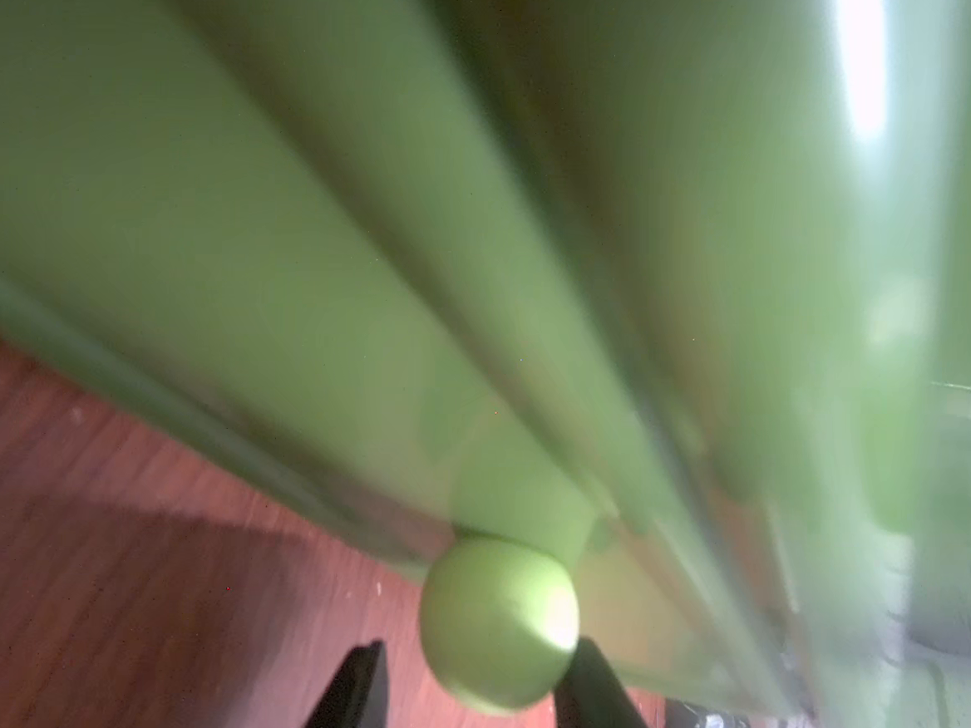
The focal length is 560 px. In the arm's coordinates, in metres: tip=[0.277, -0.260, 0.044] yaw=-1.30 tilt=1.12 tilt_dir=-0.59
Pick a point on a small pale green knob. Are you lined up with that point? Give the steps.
Small pale green knob: pixel (496, 592)
Where the gripper would land if it went straight down: (351, 618)
Error right in the image ~ -0.015 m (measured parallel to the ground, though from here the point appears right of the landing spot)
Error up in the image ~ 0.014 m
Image right, in the arm's axes = (cos(yaw), sin(yaw)) = (cos(-1.30), sin(-1.30)) = (0.267, -0.964)
Image up, in the arm's axes = (-sin(yaw), cos(yaw)) = (0.964, 0.267)
Move = error right * image right + error up * image up = -0.015 * (0.267, -0.964) + 0.014 * (0.964, 0.267) = (0.009, 0.018) m
Goal = tip + move = (0.277, -0.260) + (0.009, 0.018) = (0.286, -0.242) m
Distance to move = sqrt(0.009**2 + 0.018**2) = 0.02012 m
Lined up (within 0.02 m)? 0.02012 >= 0.02, so no
